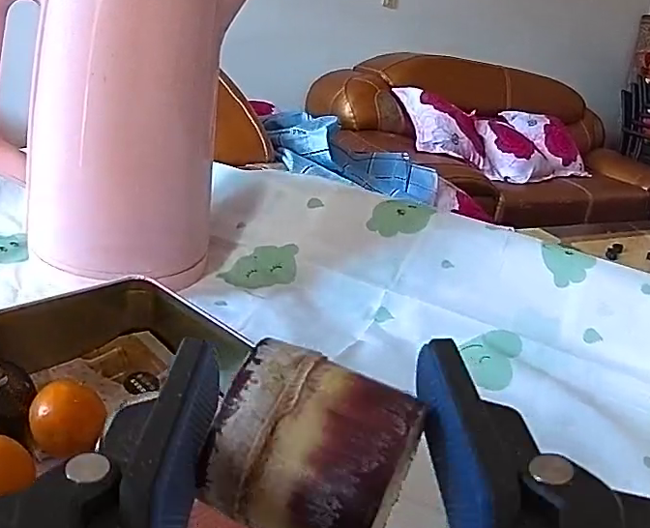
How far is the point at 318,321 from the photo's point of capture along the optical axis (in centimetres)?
39.9

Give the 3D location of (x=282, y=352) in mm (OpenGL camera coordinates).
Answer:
(-8, -16, -106)

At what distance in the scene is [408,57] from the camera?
2.831 meters

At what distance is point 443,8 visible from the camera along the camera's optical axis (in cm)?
298.6

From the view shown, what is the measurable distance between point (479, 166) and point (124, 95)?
2.293m

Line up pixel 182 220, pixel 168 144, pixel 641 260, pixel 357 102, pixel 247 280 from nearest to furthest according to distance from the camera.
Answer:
pixel 168 144 < pixel 182 220 < pixel 247 280 < pixel 641 260 < pixel 357 102

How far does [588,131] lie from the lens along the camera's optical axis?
11.144ft

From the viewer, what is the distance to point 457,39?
10.199 ft

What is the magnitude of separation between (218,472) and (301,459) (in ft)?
0.049

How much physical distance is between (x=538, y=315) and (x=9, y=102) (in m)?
2.340

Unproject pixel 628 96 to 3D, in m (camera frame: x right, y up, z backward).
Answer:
(2.187, 1.152, -3.742)

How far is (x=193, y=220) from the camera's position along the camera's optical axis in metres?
0.406

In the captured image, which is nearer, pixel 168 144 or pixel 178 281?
pixel 168 144

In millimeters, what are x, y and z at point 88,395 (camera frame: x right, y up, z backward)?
(-102, -59, -241)

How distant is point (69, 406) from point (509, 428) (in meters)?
0.199

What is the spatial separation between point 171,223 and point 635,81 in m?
4.256

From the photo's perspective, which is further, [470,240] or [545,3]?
[545,3]

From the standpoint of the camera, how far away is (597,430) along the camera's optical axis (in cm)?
31.8

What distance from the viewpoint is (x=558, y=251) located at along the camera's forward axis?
0.421m

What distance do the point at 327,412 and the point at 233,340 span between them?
193 millimetres

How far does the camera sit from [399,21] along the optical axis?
288.9 centimetres

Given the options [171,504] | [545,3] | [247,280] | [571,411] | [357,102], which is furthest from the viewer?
[545,3]

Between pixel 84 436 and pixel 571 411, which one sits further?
pixel 571 411
